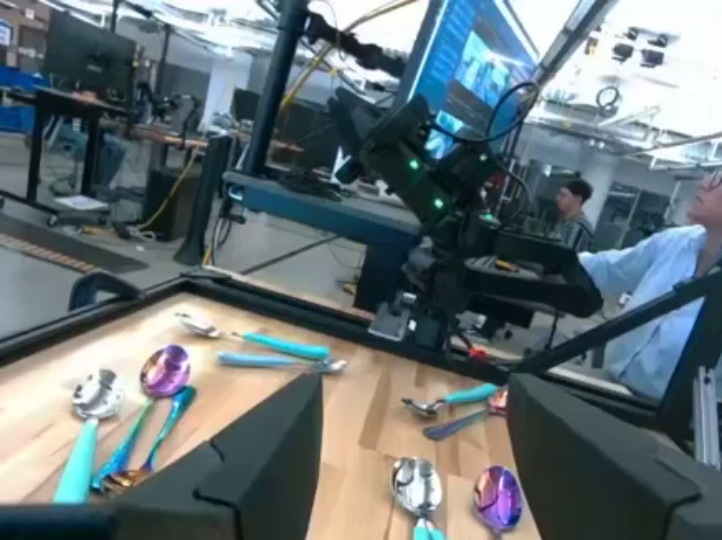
If the robot must leave behind whichever item appears nearer the bottom of the photo, which of the teal handle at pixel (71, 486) or the iridescent purple spoon at pixel (167, 369) does it take?
=> the iridescent purple spoon
To tow the iridescent purple spoon at pixel (167, 369) farther from the silver spoon at pixel (413, 479), which way should the robot drag it, left or right?
=> left
Reading the image from its left edge, does the teal handle come later than the silver spoon at pixel (413, 479)?
=> no
A horizontal line sweeps up the photo from the bottom edge. Which of the teal handle or the iridescent purple spoon at pixel (167, 369) does it touch first?
=> the teal handle
